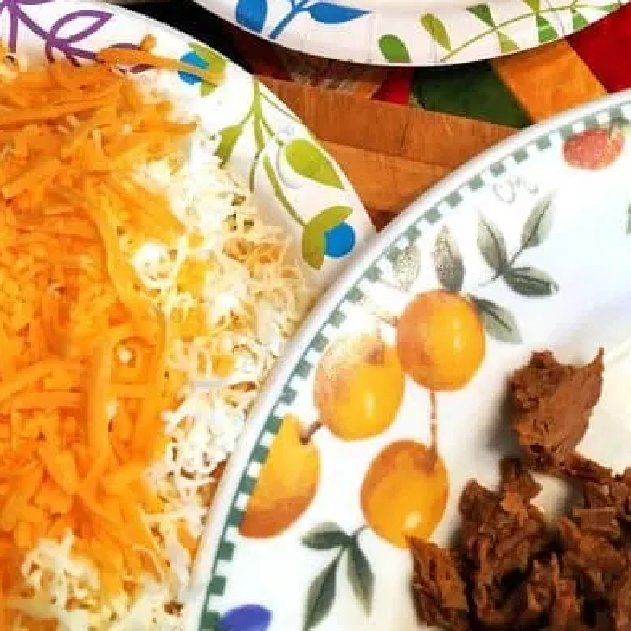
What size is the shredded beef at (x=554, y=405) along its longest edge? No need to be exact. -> around 3 cm
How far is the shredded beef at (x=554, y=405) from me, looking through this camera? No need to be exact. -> around 46 cm
